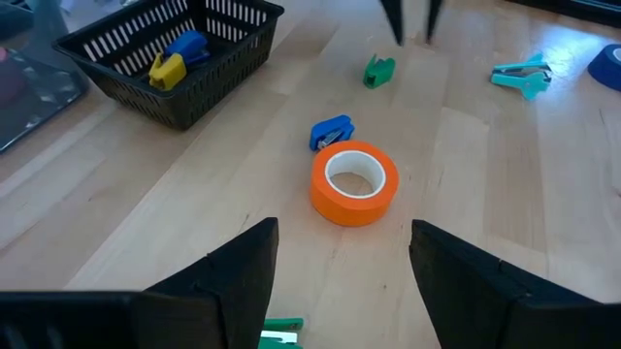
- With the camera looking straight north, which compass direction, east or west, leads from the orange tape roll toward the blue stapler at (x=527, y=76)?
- east
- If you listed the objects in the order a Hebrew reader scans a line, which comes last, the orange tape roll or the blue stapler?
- the orange tape roll
